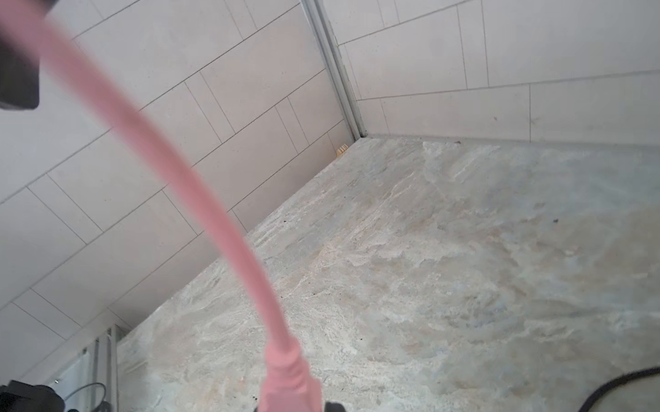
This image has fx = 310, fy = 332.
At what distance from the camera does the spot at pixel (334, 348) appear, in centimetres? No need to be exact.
36 centimetres
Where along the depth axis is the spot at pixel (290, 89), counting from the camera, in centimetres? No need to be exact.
75 centimetres
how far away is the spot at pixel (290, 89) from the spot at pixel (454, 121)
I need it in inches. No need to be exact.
14 inches
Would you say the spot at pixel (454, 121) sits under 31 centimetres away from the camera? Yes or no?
no
